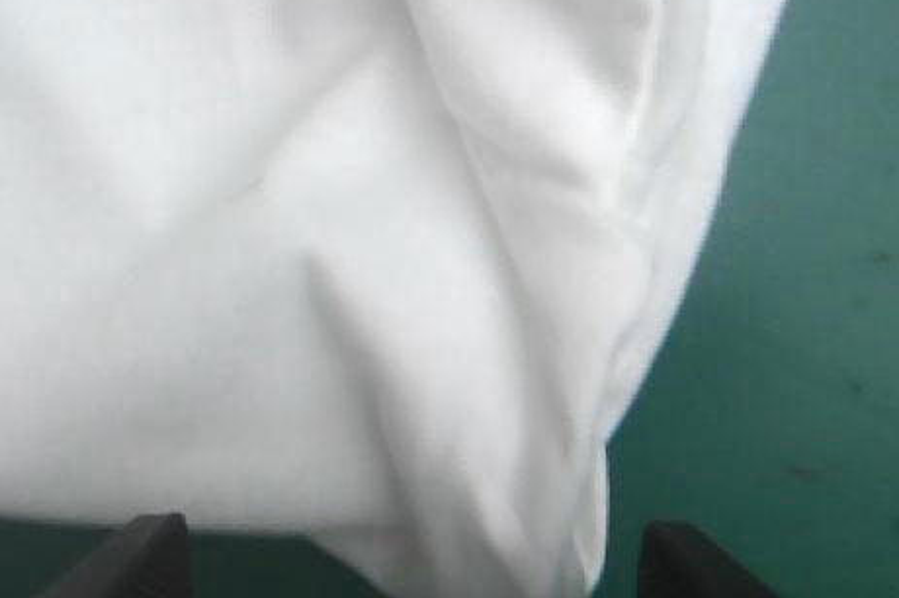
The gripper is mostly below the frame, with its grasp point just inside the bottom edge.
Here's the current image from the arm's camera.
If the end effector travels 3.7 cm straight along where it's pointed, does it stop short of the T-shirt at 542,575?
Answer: No
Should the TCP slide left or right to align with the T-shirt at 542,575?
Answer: Right
